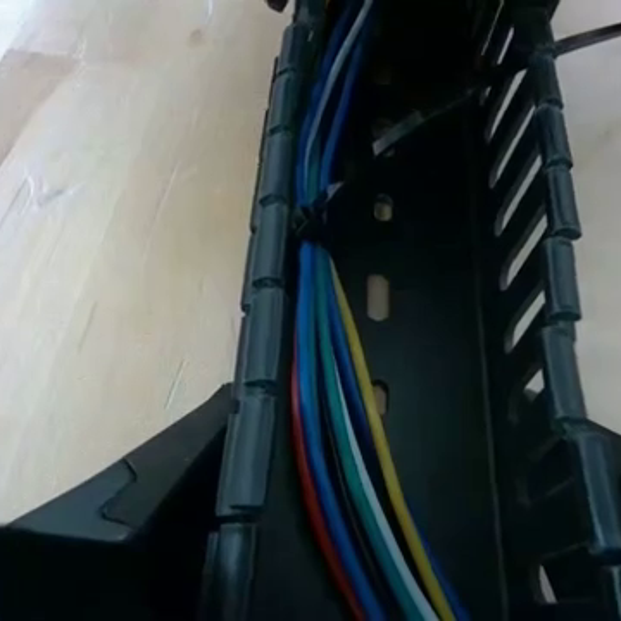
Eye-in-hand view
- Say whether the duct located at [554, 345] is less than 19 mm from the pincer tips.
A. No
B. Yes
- A
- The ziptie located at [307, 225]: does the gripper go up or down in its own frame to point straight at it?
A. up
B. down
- A
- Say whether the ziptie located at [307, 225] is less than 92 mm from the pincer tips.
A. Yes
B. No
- A
